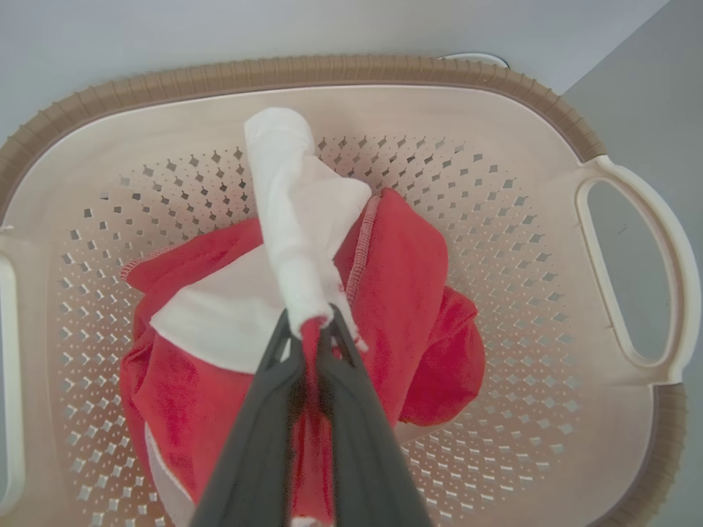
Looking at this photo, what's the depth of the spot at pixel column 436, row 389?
About 0.243 m.
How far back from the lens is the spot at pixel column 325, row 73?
Looks like 0.193 m.
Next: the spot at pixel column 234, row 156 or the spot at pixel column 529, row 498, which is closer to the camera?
The spot at pixel column 529, row 498 is nearer the lens.
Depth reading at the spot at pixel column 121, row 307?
0.198 m, roughly.
